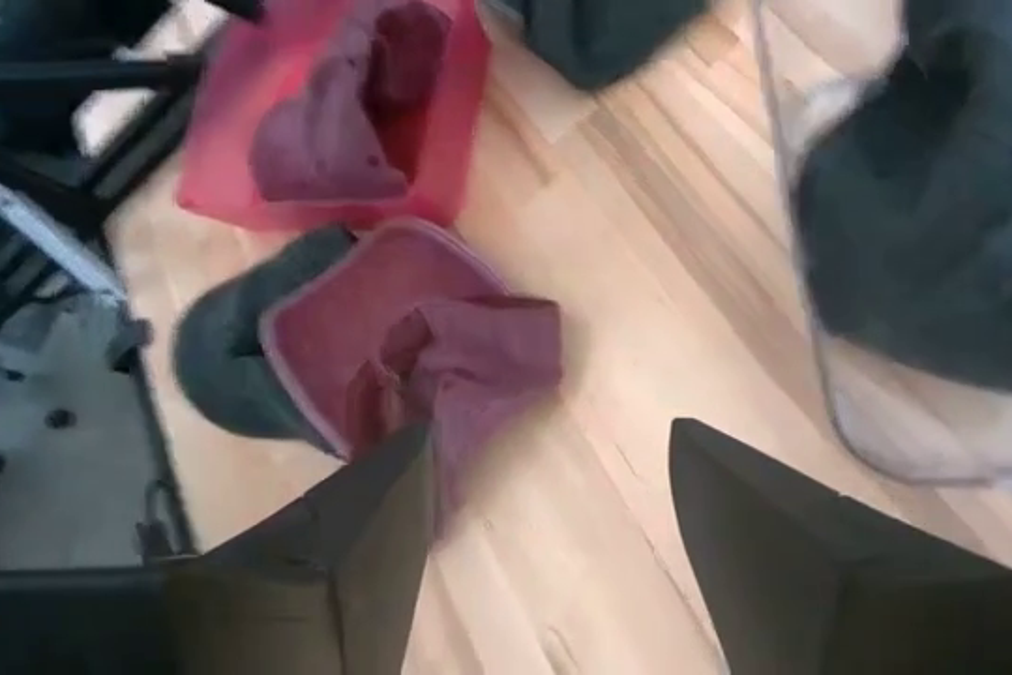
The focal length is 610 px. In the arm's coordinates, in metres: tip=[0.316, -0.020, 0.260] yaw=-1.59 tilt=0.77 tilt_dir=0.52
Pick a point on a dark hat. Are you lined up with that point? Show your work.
Dark hat: pixel (973, 207)
Spot straight below the gripper: (732, 492)
Offset right in the picture ≈ 0.113 m
Offset up in the picture ≈ 0.106 m
Picture right, in the arm's axes = (cos(yaw), sin(yaw)) = (cos(-1.59), sin(-1.59)) = (-0.019, -1.000)
Picture up, in the arm's axes = (-sin(yaw), cos(yaw)) = (1.000, -0.019)
Move = offset right · picture right + offset up · picture up = 0.113 · (-0.019, -1.000) + 0.106 · (1.000, -0.019) = (0.104, -0.115) m
New position = tip + move = (0.316, -0.020) + (0.104, -0.115) = (0.420, -0.135) m
Length of the move = √(0.104² + (-0.115)²) = 0.155 m
Lined up (within 0.02 m)? 0.155 ≥ 0.02, so no
